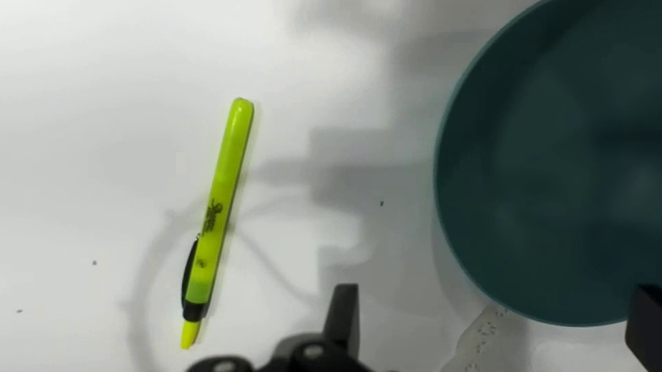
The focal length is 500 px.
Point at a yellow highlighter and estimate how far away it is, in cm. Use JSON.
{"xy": [198, 279], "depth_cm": 31.2}
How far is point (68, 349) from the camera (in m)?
0.33
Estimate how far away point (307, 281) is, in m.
0.33
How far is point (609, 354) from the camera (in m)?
0.37
